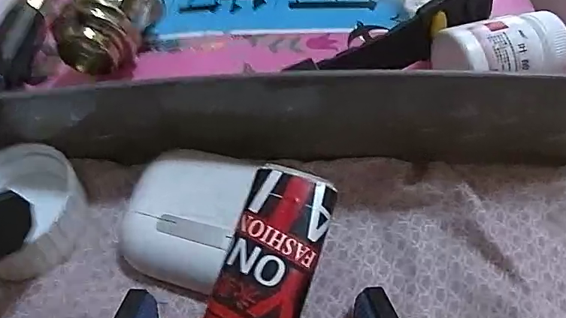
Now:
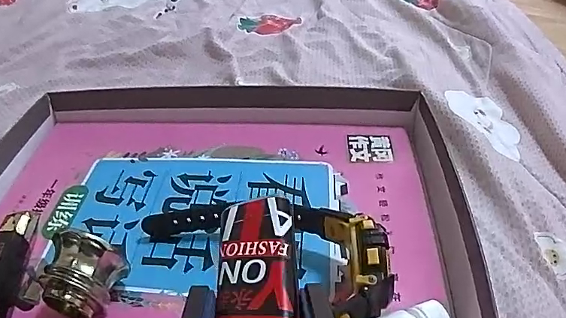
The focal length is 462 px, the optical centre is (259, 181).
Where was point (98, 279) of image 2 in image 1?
[127, 12]
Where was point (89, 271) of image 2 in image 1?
[116, 0]
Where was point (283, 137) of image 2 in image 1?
out of view
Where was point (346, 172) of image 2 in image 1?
out of view
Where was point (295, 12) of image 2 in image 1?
out of view
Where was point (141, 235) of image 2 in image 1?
out of view
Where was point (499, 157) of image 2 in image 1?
out of view
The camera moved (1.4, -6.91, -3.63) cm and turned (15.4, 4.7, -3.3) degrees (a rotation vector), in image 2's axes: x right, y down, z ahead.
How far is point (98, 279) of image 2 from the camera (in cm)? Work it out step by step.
In image 1: (127, 12)
Lens distortion: too large to triangulate
Depth by eye ≈ 20.3 cm
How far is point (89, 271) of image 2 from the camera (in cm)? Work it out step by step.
In image 1: (116, 0)
Lens distortion: too large to triangulate
Depth by eye ≈ 20.0 cm
